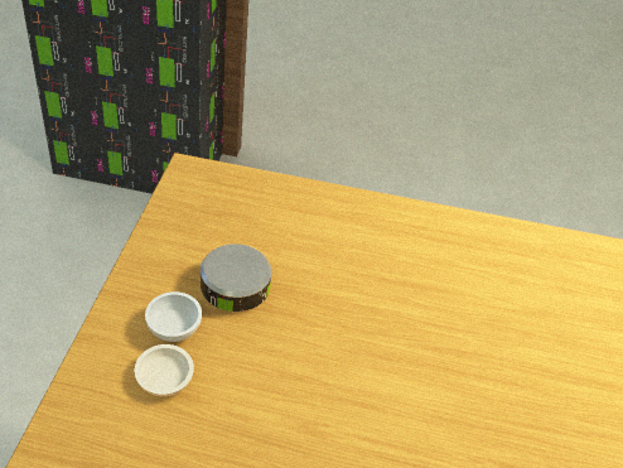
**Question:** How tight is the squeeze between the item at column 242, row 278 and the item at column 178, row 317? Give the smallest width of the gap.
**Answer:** around 0.8 inches

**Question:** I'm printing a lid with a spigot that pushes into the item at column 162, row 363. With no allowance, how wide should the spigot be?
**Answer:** around 2.1 inches

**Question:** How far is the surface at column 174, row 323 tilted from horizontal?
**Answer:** around 0°

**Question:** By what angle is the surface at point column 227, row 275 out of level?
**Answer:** around 0°

